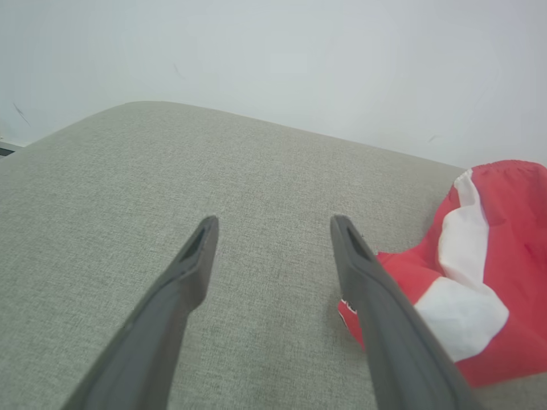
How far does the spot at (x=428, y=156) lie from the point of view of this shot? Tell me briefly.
Depth: 65.0 cm.

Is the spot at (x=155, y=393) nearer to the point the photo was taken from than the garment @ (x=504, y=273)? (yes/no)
yes

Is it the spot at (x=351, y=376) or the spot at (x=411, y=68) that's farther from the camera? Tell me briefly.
Looks like the spot at (x=411, y=68).

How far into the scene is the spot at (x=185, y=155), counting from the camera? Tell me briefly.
Roughly 32.6 cm from the viewpoint.

